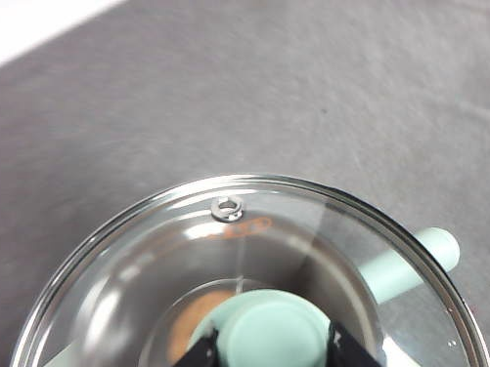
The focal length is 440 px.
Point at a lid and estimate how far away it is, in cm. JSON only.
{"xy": [257, 258], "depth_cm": 18.1}
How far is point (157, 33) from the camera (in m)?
0.521
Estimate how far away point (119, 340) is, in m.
0.160
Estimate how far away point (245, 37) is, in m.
0.536
